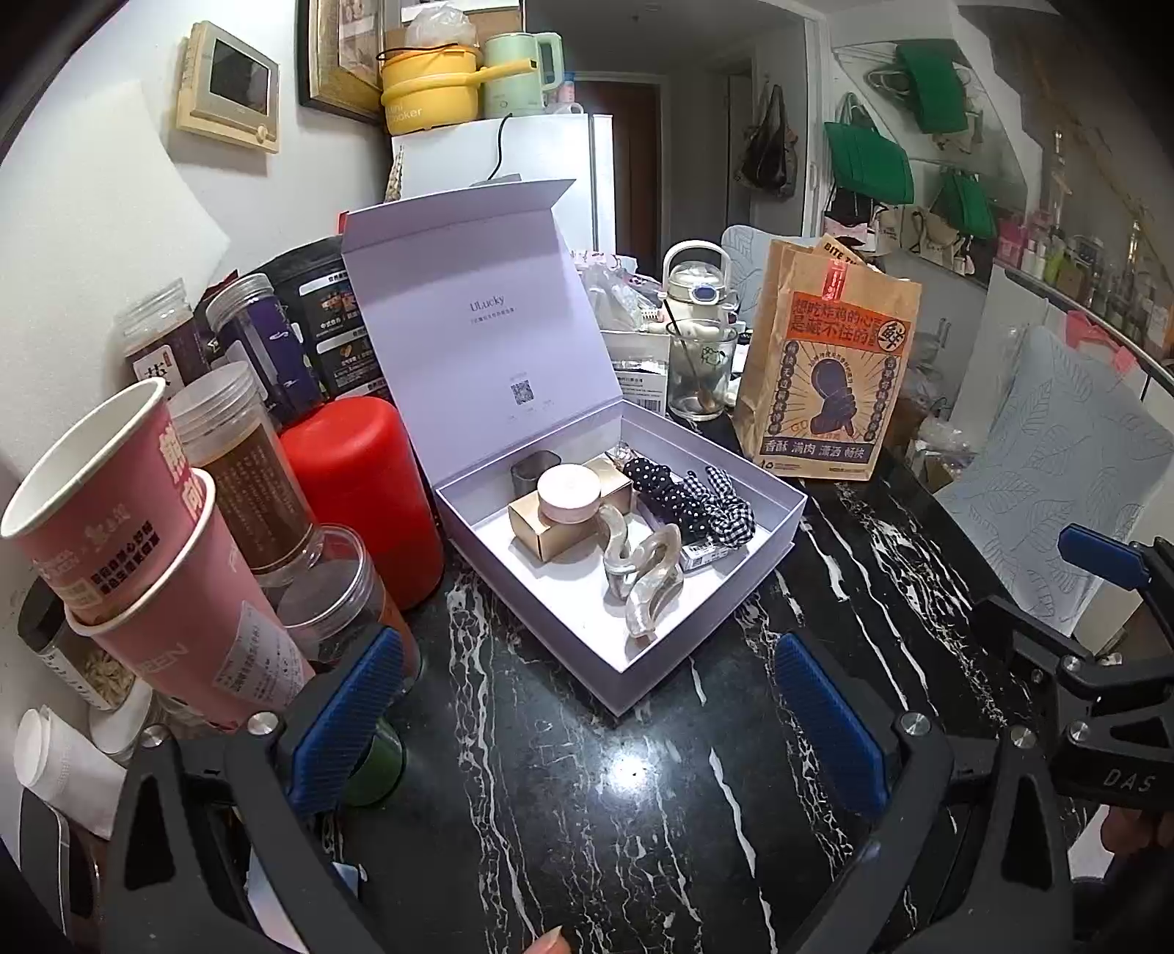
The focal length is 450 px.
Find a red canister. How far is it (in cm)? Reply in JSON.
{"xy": [352, 461], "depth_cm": 24.9}
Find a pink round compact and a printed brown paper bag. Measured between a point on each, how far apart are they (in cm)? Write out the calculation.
Pink round compact: pixel (569, 488), depth ≈ 34.8 cm
Printed brown paper bag: pixel (817, 409), depth ≈ 39.3 cm
Difference in the image plane ≈ 25.1 cm
Depth difference = 39.3 − 34.8 = 4.5 cm
Total distance = √(difference in the image plane² + depth difference²) = √(25.1² + 4.5²) = 25.5 cm
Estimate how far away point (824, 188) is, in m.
1.40
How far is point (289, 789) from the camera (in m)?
0.05
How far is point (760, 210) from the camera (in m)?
1.97
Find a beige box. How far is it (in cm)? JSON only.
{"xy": [544, 538], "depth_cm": 34.9}
